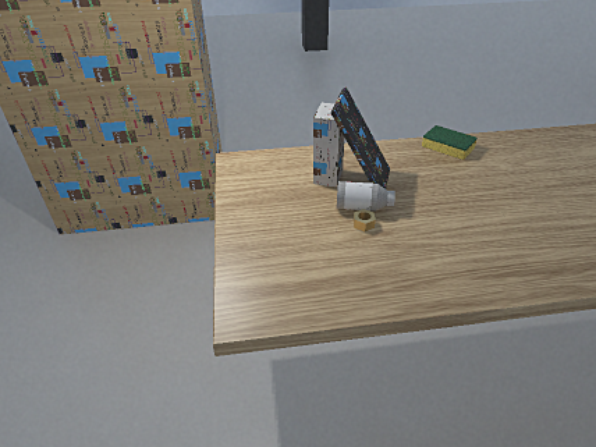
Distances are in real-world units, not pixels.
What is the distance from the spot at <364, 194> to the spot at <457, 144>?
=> 0.33 m
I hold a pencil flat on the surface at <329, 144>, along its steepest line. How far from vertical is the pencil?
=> 0°
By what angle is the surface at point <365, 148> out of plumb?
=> 31°
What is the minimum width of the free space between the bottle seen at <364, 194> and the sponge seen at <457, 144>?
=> 0.25 m
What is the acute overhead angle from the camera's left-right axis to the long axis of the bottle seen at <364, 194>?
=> 8°
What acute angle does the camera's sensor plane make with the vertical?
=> 39°
